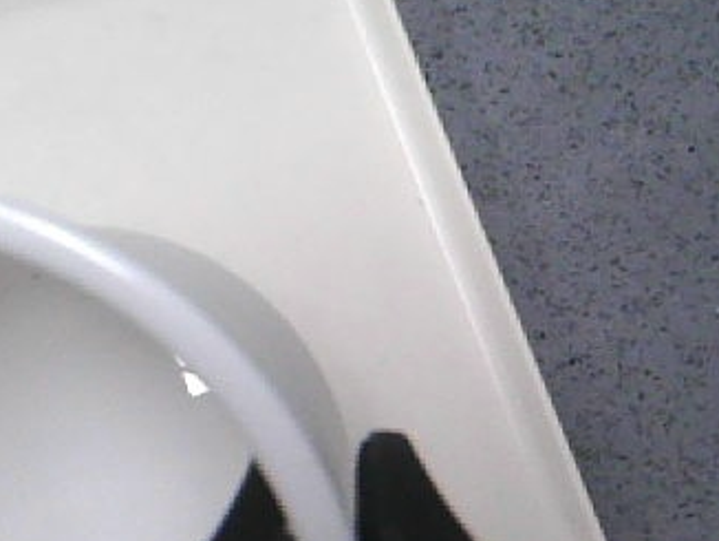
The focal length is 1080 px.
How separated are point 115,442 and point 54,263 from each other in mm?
92

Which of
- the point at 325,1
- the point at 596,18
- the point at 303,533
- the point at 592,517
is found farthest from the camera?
the point at 596,18

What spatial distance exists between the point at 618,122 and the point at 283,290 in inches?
4.92

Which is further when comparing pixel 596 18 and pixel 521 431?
pixel 596 18

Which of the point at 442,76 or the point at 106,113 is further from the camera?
the point at 442,76

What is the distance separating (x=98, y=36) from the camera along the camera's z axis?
1.033ft

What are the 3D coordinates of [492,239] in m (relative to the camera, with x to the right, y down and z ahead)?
(0.041, -0.010, 0.333)

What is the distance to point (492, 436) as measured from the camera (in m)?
0.317

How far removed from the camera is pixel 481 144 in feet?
1.112

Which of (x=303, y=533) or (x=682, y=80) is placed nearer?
(x=303, y=533)

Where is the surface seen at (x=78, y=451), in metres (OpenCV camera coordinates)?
(-0.046, 0.029, 0.177)

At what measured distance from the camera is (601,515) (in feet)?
1.063

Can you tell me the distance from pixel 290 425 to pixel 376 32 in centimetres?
25.1

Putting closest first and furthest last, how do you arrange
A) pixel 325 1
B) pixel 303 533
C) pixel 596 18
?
pixel 303 533, pixel 325 1, pixel 596 18

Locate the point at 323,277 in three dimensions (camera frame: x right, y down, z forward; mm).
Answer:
(-11, 2, 316)

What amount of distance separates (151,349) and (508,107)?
19.7 centimetres

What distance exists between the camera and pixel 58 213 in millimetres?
303

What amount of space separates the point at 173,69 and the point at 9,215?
23.5cm

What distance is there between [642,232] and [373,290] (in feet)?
0.300

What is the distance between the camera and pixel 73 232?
0.092m

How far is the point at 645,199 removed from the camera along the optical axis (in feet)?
1.145

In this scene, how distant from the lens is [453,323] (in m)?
0.321

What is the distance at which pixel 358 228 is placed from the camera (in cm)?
32.1
